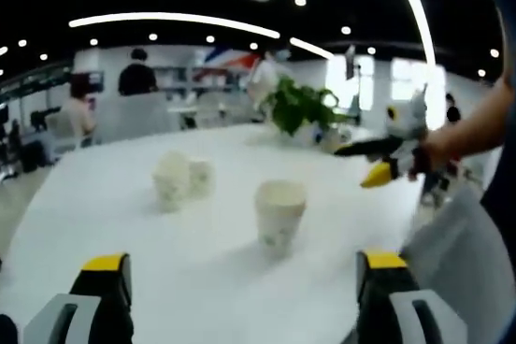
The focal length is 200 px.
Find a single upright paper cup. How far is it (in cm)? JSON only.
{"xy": [279, 215], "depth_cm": 23.6}
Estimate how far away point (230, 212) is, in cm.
38.9
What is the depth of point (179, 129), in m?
2.890
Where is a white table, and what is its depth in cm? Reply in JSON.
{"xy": [198, 314], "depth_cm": 18.2}
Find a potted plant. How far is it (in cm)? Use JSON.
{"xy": [298, 107], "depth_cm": 75.3}
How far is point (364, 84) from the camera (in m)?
4.318
